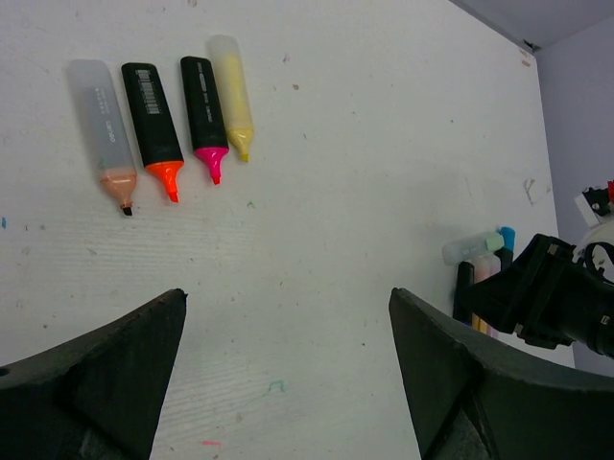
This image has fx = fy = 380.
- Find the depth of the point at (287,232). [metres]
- Roughly 0.322 metres from the viewpoint.
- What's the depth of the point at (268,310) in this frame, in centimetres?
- That's 30.3 centimetres.
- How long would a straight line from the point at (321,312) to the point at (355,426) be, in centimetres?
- They're about 11.0 centimetres apart.
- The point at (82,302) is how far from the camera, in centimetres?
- Close to 22.9 centimetres.
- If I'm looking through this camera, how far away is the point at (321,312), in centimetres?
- About 33.3 centimetres.
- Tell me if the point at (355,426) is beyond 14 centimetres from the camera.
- Yes.
